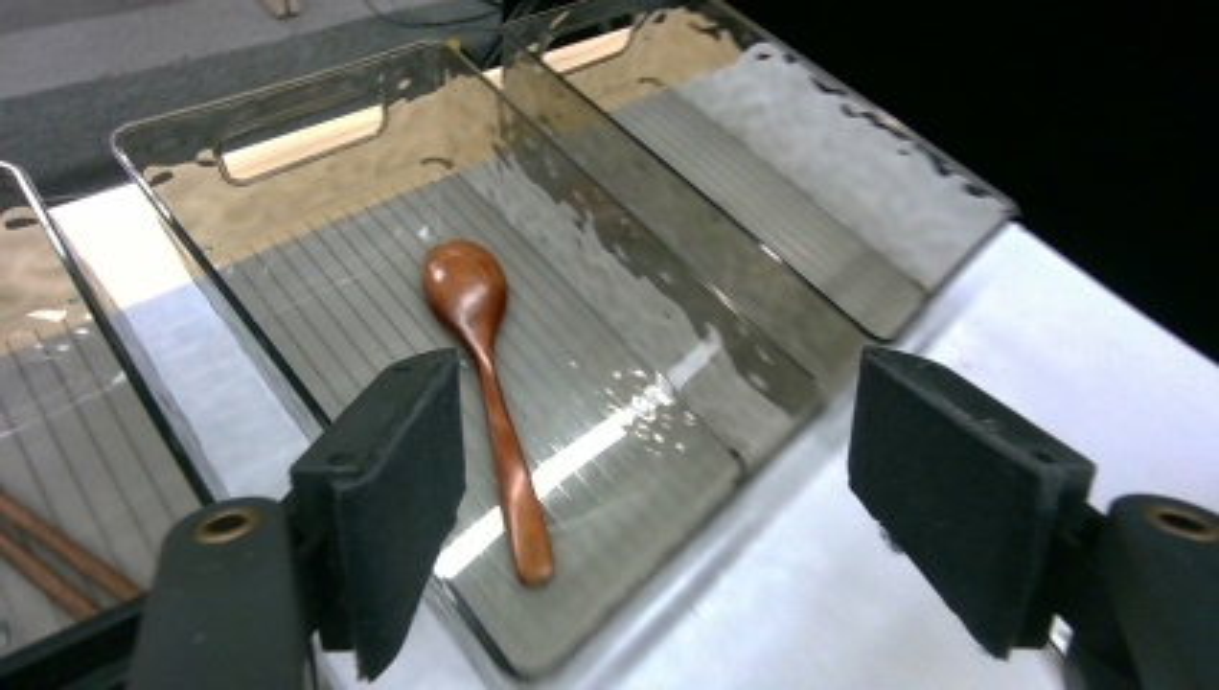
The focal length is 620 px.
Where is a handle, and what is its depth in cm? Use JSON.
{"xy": [527, 530], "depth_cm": 25.0}
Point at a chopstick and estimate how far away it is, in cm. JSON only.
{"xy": [38, 530], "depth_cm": 22.0}
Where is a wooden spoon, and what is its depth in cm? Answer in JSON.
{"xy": [464, 274], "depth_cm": 30.8}
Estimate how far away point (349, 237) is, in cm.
32.9
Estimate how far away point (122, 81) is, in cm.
122.7
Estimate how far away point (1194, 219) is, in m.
0.587
